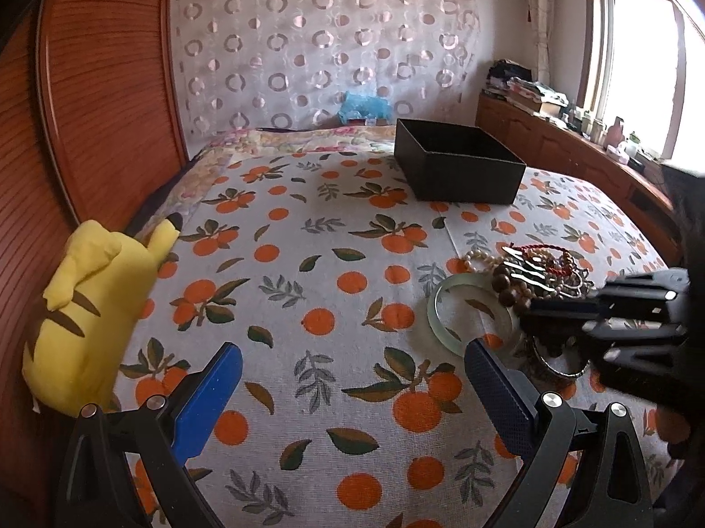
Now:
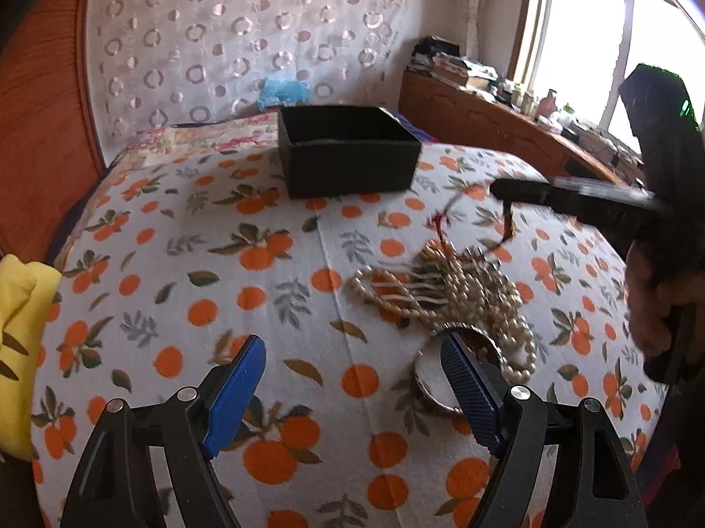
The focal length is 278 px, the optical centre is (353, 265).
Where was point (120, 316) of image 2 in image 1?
[258, 279]
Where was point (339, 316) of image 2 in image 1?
[472, 296]
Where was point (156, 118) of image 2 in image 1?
[237, 121]
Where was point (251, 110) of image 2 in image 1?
[333, 122]
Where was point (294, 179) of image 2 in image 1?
[426, 183]
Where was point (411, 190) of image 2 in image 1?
[513, 204]
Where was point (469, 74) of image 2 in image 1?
[542, 100]
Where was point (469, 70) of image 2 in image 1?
[542, 96]
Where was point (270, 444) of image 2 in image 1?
[419, 395]
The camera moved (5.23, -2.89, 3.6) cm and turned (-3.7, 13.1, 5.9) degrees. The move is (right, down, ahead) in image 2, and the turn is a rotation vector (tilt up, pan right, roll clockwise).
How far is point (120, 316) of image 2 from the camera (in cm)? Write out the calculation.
Match in image 1: (258, 279)
Lens distortion: too large to triangulate
Depth by eye ≈ 14.2 cm
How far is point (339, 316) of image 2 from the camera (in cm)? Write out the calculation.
Match in image 1: (472, 296)
Lens distortion: too large to triangulate
Depth by eye ≈ 17.2 cm
